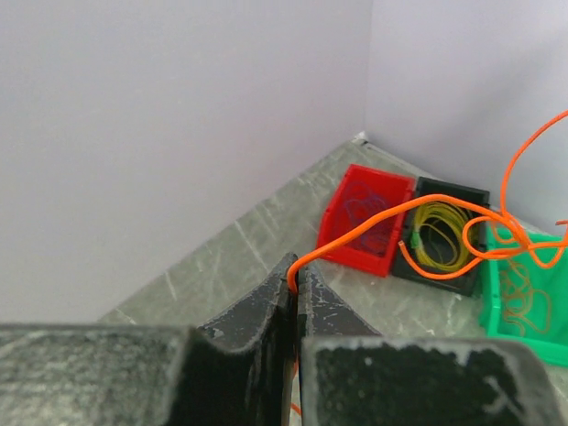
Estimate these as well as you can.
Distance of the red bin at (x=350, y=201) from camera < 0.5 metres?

no

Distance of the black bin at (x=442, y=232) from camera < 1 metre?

yes

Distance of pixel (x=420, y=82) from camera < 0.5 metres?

no

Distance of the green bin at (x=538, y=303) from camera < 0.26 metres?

no

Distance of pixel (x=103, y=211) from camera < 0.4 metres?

no

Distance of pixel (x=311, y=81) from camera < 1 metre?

yes

